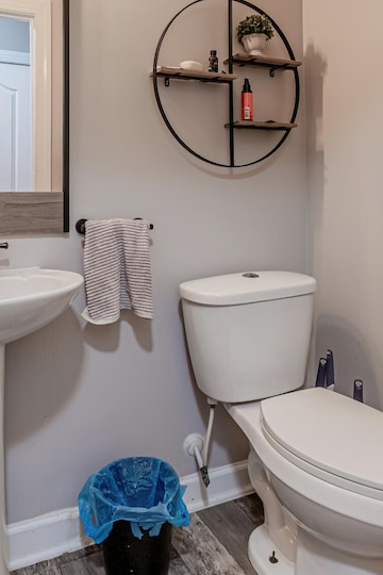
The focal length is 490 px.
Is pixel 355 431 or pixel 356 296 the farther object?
pixel 356 296

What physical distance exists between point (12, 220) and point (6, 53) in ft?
1.59

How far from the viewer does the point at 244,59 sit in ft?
5.33

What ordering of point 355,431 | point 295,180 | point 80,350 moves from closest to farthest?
point 355,431
point 80,350
point 295,180

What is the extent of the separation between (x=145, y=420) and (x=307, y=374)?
703 mm

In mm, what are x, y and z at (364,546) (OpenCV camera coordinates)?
(365, 544, 1194)

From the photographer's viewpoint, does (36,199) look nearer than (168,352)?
Yes

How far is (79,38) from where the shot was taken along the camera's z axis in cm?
139

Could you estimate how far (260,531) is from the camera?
164 cm

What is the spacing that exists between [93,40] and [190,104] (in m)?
0.39

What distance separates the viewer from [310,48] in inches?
71.7

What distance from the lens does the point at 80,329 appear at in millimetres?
1533

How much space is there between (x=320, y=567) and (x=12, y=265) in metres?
1.10

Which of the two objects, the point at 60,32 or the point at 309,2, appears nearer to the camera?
the point at 60,32

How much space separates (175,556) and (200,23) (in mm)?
1697

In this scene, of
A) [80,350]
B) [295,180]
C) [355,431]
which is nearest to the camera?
[355,431]

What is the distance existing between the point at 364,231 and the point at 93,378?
1.03m

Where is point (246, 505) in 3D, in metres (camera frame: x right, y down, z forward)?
(0.18, 0.73, 1.85)

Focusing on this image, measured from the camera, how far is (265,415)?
4.53 feet

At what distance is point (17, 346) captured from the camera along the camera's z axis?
56.9 inches

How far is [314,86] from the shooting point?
6.00 ft

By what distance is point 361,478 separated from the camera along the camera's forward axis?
44.5 inches

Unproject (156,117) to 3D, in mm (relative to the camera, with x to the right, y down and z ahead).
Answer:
(-114, -563, 1550)
